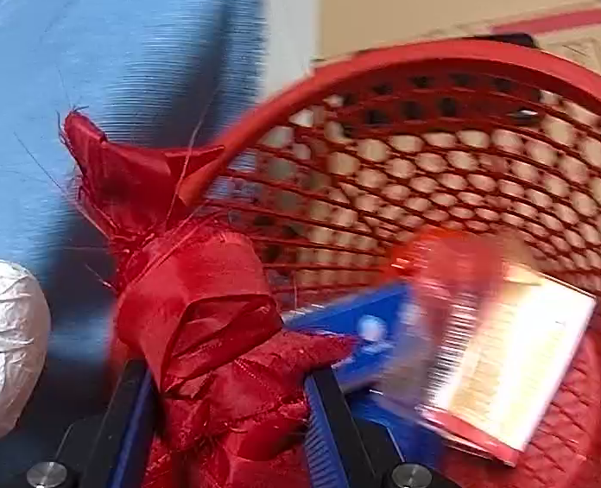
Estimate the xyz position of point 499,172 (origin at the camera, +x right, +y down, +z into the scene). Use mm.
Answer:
(94, -33, 235)

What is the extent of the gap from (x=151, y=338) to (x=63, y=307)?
115mm

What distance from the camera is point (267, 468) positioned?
10.8cm

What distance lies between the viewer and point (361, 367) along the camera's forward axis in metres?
0.229

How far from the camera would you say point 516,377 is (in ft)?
0.714

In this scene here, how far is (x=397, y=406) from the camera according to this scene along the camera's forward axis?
22.9cm

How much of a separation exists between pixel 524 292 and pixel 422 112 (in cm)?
9.4

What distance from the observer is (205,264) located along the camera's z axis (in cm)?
11.6

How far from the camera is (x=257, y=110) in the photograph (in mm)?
226

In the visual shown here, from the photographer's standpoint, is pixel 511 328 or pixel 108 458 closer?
pixel 108 458

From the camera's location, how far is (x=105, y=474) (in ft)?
0.254

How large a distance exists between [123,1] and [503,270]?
229 mm

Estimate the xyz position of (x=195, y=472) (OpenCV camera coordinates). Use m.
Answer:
(-0.022, 0.050, 0.108)

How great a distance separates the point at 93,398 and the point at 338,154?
156 mm

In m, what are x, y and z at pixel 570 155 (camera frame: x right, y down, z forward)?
(0.107, -0.034, 0.188)

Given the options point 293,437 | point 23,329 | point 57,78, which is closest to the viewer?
point 293,437

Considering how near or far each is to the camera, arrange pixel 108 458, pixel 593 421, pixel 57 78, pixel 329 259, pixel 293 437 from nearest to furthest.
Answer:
pixel 108 458 < pixel 293 437 < pixel 593 421 < pixel 57 78 < pixel 329 259

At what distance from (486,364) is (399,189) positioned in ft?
0.320

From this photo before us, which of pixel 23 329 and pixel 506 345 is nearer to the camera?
pixel 23 329

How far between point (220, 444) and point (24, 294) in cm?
8.9

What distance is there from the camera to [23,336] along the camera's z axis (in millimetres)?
149

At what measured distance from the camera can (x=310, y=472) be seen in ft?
0.352

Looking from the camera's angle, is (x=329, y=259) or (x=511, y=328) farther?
(x=329, y=259)
